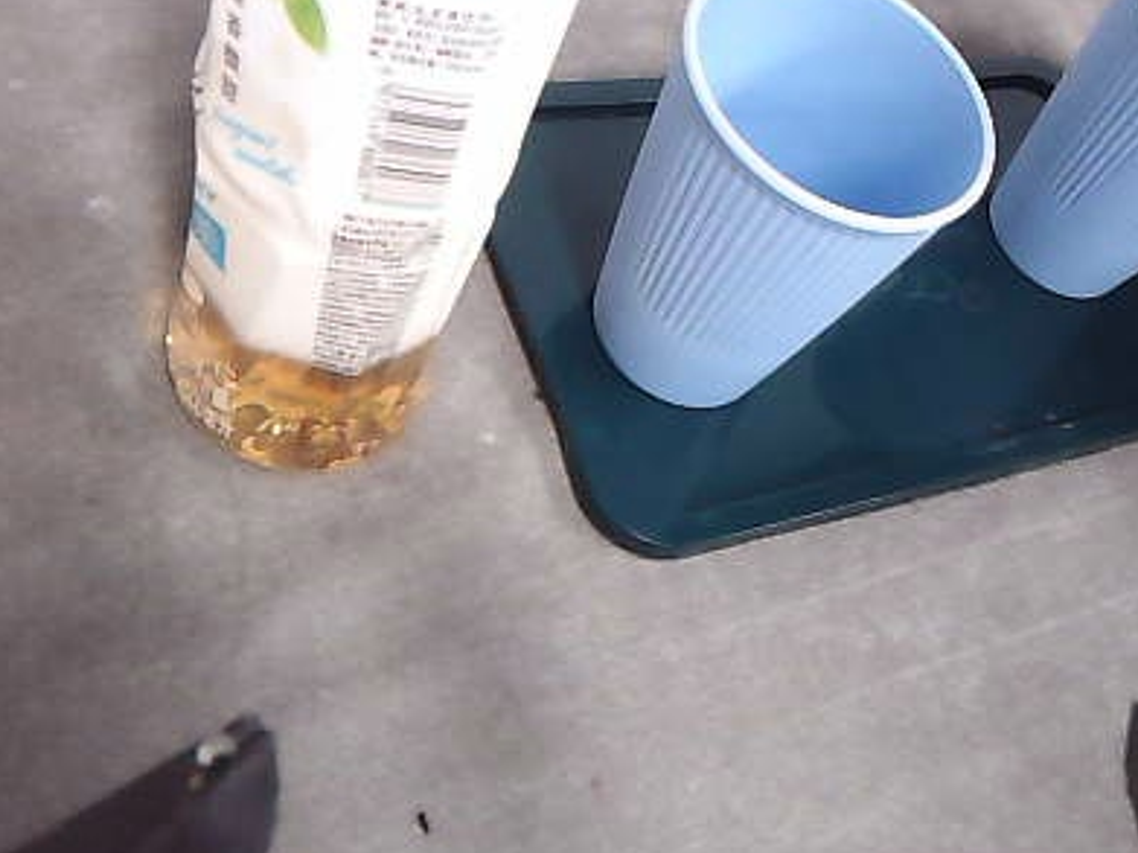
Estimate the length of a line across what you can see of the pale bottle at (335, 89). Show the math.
Actual span ≈ 6.2 cm
Opposite edges: (197, 73), (532, 112)
Apparent span = √((532 - 197)² + (112 - 73)²) = 337 px
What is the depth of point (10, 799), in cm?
27.9
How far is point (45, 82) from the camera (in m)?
0.363
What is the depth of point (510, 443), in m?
0.363
